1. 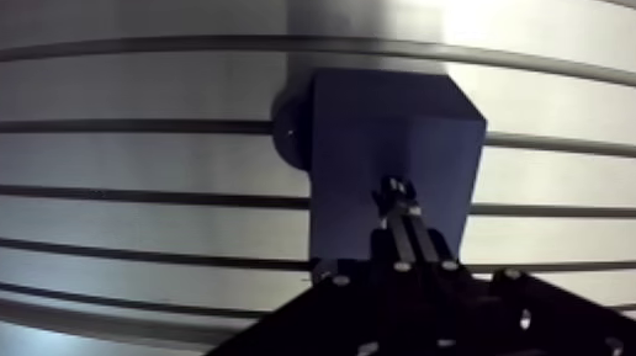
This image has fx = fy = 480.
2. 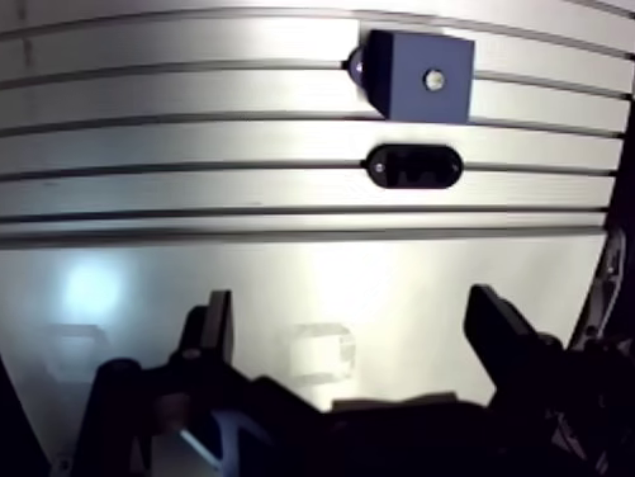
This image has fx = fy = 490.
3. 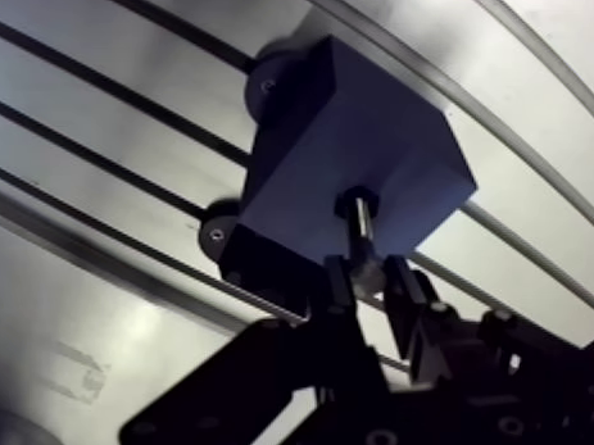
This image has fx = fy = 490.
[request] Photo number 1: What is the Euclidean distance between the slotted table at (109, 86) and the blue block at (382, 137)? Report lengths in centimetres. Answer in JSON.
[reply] {"result_cm": 16.6}
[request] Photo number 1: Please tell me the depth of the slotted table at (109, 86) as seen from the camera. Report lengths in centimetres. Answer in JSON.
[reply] {"result_cm": 25.7}
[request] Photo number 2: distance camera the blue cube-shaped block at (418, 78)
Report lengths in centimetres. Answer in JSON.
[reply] {"result_cm": 38.3}
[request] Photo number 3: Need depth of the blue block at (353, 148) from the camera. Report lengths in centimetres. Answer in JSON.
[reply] {"result_cm": 18.8}
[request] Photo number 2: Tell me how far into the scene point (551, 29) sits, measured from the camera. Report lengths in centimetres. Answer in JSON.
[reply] {"result_cm": 44.2}
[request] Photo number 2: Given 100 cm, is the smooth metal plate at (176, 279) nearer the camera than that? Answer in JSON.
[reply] {"result": true}
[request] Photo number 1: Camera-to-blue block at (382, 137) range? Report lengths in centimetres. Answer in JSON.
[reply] {"result_cm": 19.6}
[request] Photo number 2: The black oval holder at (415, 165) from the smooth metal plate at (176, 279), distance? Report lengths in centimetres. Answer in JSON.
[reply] {"result_cm": 27.7}
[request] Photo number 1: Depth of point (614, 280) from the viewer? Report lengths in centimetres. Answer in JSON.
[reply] {"result_cm": 32.7}
